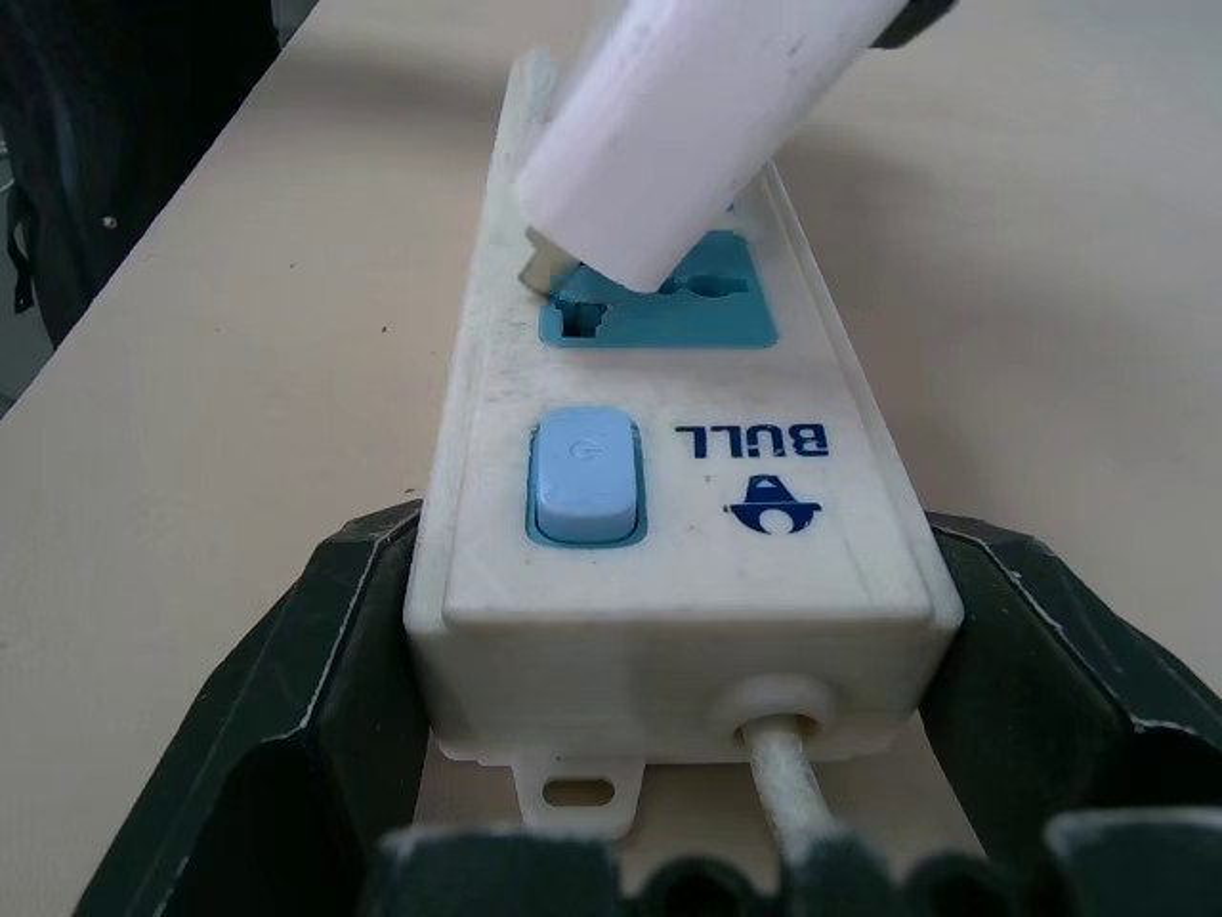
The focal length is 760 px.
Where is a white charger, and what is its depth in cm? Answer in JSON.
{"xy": [669, 134], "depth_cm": 7.5}
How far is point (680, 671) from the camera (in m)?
0.08
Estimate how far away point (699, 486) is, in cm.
8.3
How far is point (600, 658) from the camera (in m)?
0.07
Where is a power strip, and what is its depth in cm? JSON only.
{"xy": [764, 554], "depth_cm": 7.6}
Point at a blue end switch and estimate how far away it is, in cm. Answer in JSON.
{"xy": [583, 480], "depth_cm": 7.8}
